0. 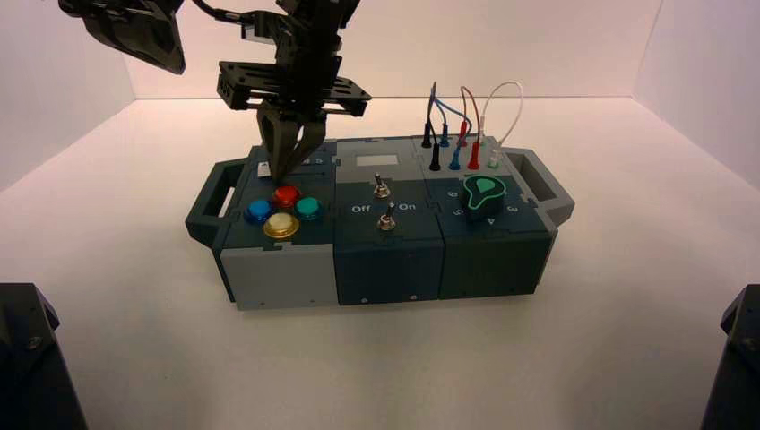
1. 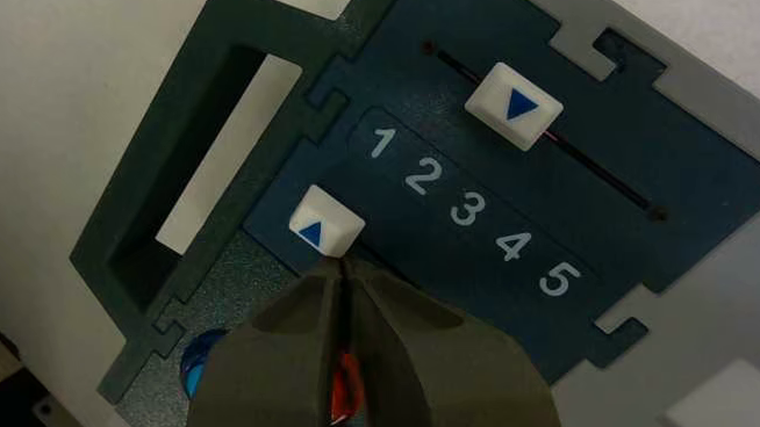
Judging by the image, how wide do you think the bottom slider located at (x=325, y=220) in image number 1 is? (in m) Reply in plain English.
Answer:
The true width of the bottom slider located at (x=325, y=220) in image number 1 is 0.019 meters.
